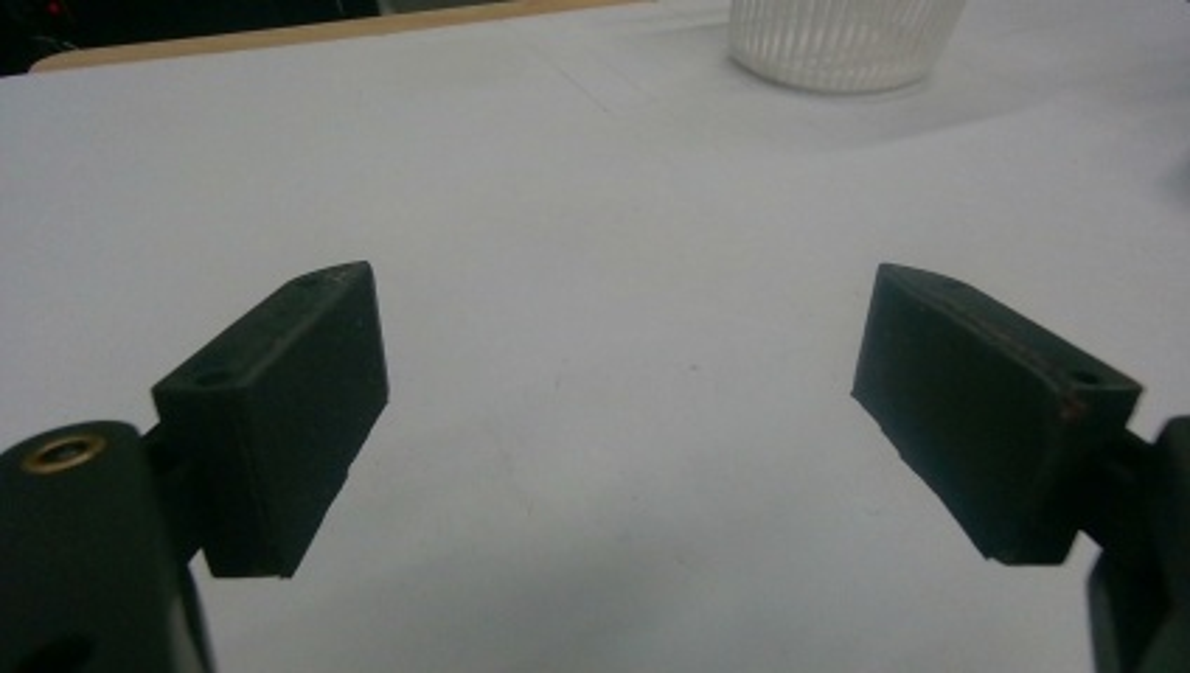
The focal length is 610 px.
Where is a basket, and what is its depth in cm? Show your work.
Location: (840, 40)
Endpoints: (731, 47), (944, 47)
Apparent size = 944 - 731 = 213 px
Actual size ≈ 11.5 cm
Distance = focal length * actual size / apparent size = 610 * 11.5 / 213 = 32.9 cm
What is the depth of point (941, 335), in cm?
8.4
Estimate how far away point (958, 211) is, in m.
0.254
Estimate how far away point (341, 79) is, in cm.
32.8
